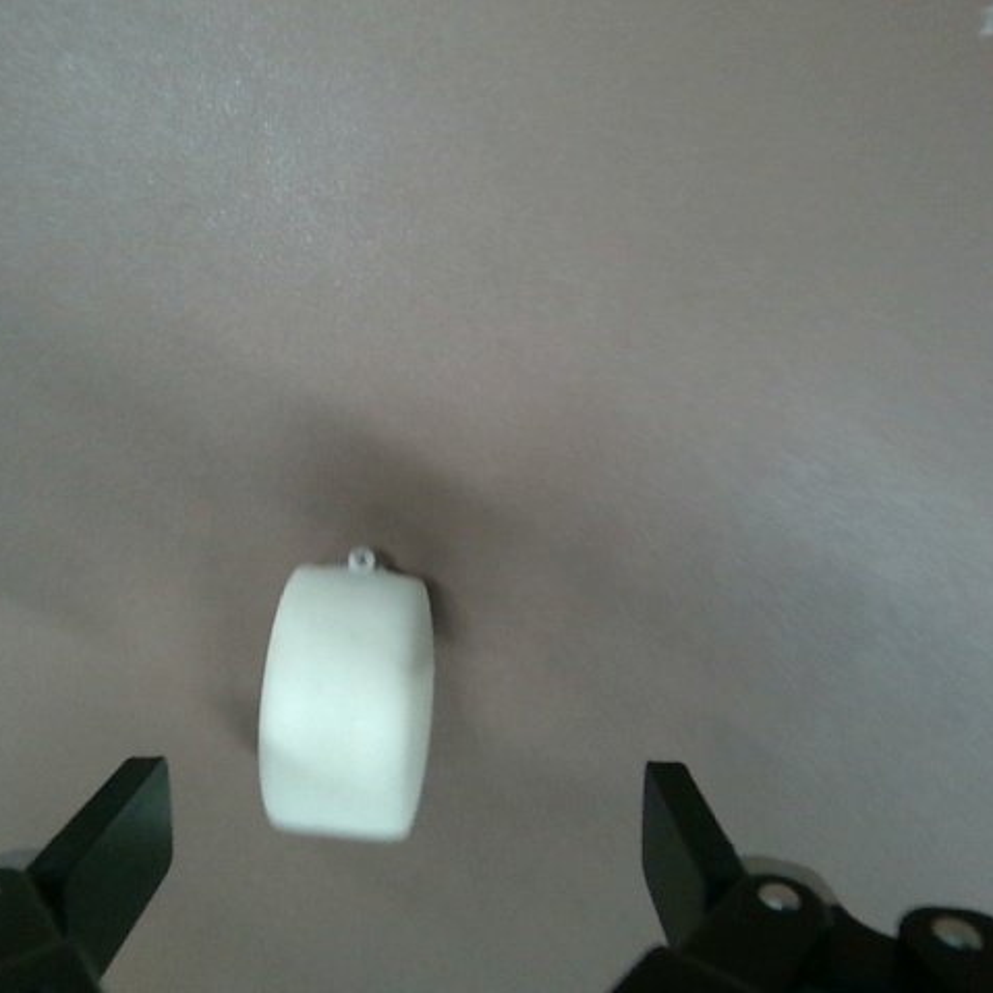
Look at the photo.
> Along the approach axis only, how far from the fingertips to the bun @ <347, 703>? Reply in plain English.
6 mm along the approach axis.
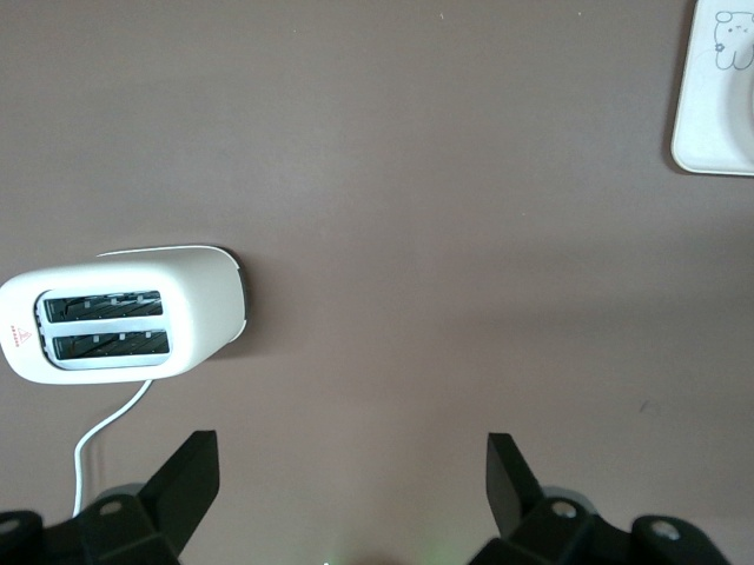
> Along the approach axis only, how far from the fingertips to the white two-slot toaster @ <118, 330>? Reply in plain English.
316 mm along the approach axis.
